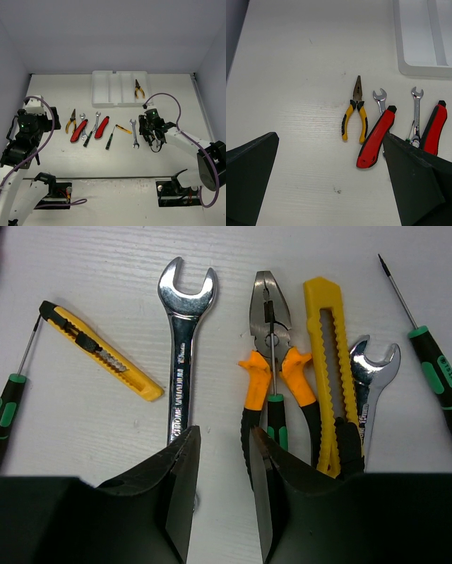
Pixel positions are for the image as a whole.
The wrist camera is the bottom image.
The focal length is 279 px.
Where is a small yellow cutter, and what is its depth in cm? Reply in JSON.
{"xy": [99, 352], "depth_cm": 19.0}
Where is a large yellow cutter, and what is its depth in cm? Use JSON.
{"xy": [328, 367], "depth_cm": 16.6}
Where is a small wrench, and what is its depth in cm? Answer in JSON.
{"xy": [370, 377], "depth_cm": 16.9}
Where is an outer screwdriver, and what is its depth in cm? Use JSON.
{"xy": [427, 360], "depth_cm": 15.8}
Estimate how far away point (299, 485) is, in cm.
6.8
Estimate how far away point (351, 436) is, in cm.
16.2
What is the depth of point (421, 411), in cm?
17.0
